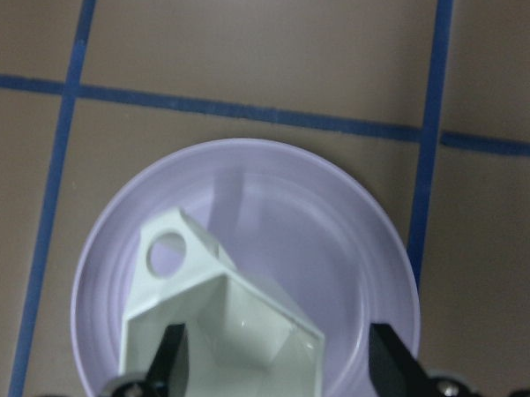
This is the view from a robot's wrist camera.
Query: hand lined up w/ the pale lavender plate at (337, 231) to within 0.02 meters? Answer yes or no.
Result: no
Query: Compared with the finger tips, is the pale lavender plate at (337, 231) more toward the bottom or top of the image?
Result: top
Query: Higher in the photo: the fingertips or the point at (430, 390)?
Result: the fingertips
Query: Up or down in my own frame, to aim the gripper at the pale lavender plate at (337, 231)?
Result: up
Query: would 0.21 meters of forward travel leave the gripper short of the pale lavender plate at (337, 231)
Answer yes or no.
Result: no
